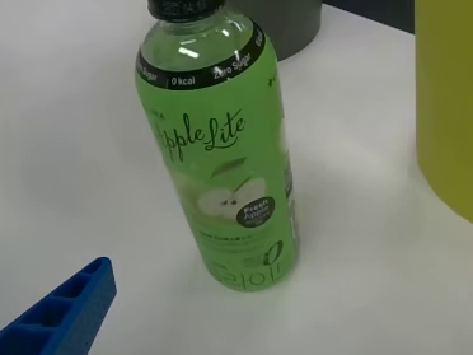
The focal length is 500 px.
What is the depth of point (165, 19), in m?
0.188
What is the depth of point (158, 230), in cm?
34.4
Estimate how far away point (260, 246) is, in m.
0.272
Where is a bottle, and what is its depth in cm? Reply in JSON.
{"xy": [210, 90], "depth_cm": 19.6}
